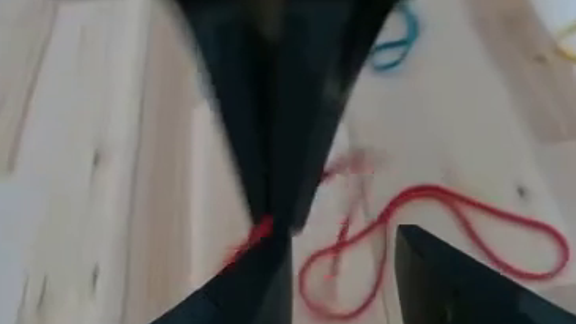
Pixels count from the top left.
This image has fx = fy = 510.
1. Give the 3D distance separating the spot at pixel (21, 241) and the spot at pixel (540, 196).
27.1cm
2. How much distance lies between the spot at pixel (534, 133) and the spot at pixel (371, 138), point to point?
8.5cm
3. With the spot at pixel (458, 231) as zero, what's the depth of the spot at pixel (371, 138)?
4.2cm
4. Tell me the distance between the camera and the spot at pixel (21, 176).
30.9cm
5. In this picture, how far from the camera is the spot at pixel (21, 241)?
28.1cm
6. Measure the straight-line distance from the spot at pixel (565, 73) to the spot at pixel (21, 176).
32.5cm
7. Is the camera closer to the spot at pixel (565, 73) than to the spot at pixel (540, 196)?
no
8. please estimate depth for the spot at pixel (534, 133)
26.6cm
